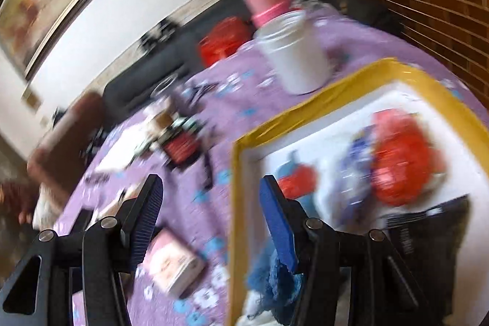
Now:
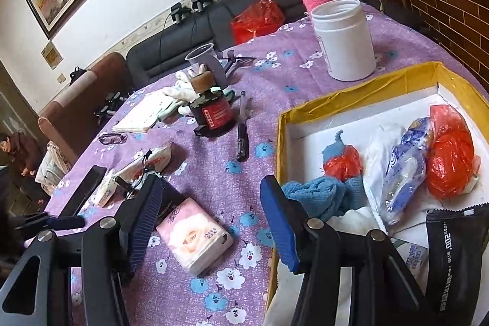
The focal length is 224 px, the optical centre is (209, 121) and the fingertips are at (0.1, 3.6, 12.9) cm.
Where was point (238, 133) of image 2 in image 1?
[204, 162]
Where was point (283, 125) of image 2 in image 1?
[238, 151]
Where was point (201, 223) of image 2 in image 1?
[174, 252]
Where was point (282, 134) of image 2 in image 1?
[238, 161]
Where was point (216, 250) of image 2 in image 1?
[190, 274]
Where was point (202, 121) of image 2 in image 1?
[169, 156]
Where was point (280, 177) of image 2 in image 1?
[233, 204]
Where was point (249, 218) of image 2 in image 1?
[217, 241]
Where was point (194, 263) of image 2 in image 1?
[171, 287]
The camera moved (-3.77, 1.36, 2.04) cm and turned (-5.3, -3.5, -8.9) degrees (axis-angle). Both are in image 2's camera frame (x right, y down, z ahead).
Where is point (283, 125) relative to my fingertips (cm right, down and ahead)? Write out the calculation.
Match in image 1: (238, 151)
Lens distortion: too large to triangulate
Depth ≈ 24.3 cm
Right of the camera ≈ 8.3 cm
Down from the camera ≈ 0.5 cm
Offset = (right, down, depth) - fingertips = (8.3, 0.5, 24.3) - (0.1, 3.6, 12.9) = (8.2, -3.1, 11.4) cm
If I closed now, would that point be between the fingertips? no
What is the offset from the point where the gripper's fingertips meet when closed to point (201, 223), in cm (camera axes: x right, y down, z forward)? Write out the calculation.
Match in image 1: (174, 252)
Lens distortion: too large to triangulate
Depth ≈ 20.6 cm
Right of the camera ≈ -0.8 cm
Down from the camera ≈ 10.2 cm
Offset = (right, down, depth) - fingertips = (-0.8, 10.2, 20.6) - (0.1, 3.6, 12.9) = (-0.9, 6.6, 7.7) cm
If I closed now, would that point be between the fingertips? no
